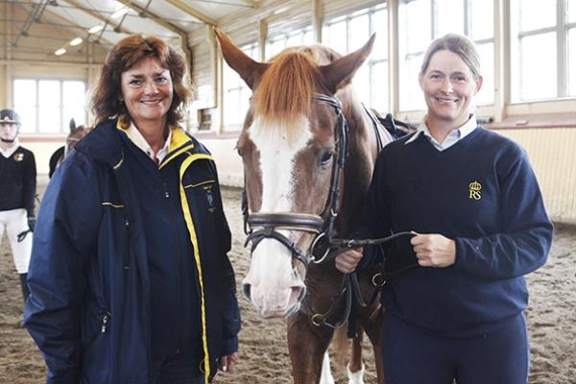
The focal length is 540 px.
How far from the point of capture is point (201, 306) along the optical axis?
178cm

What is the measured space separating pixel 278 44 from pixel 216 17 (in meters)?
3.45

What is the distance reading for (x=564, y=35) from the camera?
866 centimetres

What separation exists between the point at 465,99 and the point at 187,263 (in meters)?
1.00

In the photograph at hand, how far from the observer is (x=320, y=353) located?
7.68 ft

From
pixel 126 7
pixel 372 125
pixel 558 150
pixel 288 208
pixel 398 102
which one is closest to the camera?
pixel 288 208

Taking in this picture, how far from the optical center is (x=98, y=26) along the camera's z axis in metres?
19.9

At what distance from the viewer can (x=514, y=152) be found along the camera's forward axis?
1.55 metres

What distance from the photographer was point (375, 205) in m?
1.81

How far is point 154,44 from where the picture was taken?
6.01 ft

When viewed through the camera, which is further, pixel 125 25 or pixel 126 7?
pixel 125 25

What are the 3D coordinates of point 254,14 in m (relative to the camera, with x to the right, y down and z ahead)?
(-0.99, -5.27, 16.19)

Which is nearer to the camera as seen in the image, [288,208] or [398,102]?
[288,208]

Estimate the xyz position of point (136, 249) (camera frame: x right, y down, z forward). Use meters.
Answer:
(-0.45, 0.17, 1.62)

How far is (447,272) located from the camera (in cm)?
158

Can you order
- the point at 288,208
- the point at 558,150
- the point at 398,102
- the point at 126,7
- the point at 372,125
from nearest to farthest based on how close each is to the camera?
the point at 288,208 < the point at 372,125 < the point at 558,150 < the point at 398,102 < the point at 126,7

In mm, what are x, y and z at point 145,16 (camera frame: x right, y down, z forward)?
(-4909, -6033, 18719)

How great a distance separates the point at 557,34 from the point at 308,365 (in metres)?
8.42

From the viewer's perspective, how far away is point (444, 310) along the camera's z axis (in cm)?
157

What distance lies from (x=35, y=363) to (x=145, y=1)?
16543 mm

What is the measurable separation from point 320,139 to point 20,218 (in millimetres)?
3893

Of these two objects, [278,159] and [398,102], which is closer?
[278,159]

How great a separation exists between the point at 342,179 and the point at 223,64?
1717 cm
